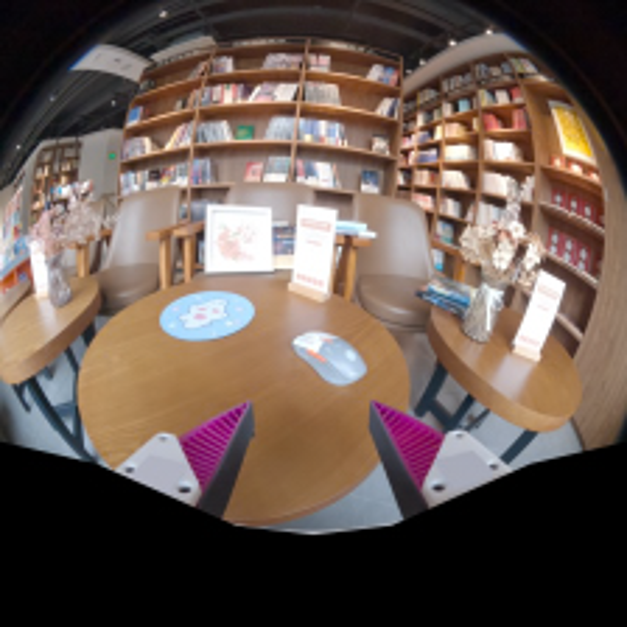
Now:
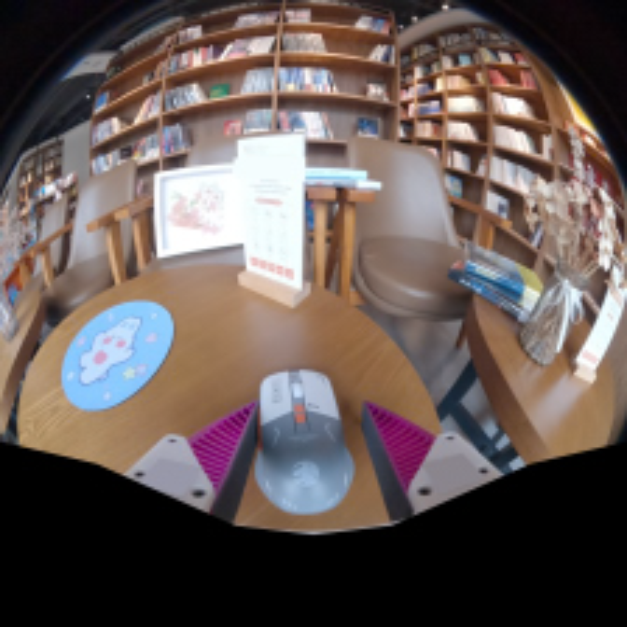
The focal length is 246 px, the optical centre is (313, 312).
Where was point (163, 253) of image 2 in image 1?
[210, 269]
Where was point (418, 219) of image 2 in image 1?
[405, 261]
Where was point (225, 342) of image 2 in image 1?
[287, 313]
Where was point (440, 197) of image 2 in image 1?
[424, 242]
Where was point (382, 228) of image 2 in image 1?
[375, 267]
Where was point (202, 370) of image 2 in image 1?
[278, 323]
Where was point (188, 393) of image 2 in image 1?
[272, 331]
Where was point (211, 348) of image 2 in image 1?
[280, 315]
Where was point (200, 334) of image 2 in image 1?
[271, 309]
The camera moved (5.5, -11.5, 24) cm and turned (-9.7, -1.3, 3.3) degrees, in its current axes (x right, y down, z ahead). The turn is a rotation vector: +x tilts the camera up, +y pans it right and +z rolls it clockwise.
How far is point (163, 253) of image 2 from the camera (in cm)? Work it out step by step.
In image 1: (210, 269)
Lens distortion: too large to triangulate
Depth by eye ≈ 62.8 cm
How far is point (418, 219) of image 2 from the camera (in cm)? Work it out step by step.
In image 1: (405, 261)
Lens distortion: too large to triangulate
Depth by eye ≈ 88.1 cm
